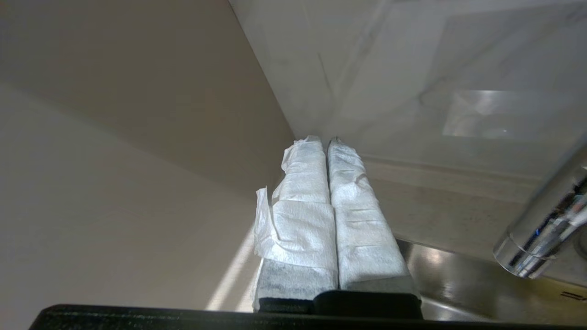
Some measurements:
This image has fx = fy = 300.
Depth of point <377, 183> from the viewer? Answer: I'd say 0.511 metres.
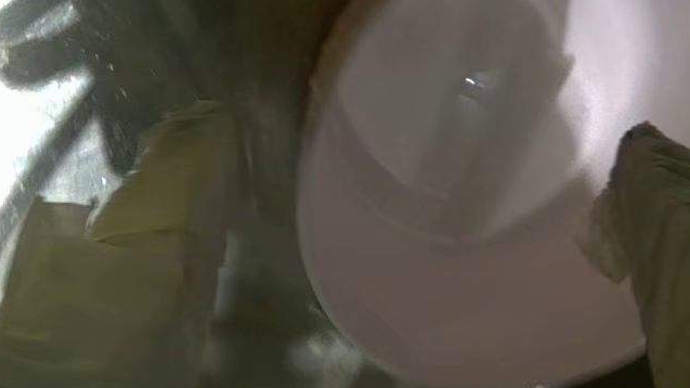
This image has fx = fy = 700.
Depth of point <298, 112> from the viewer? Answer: I'd say 0.173 metres.
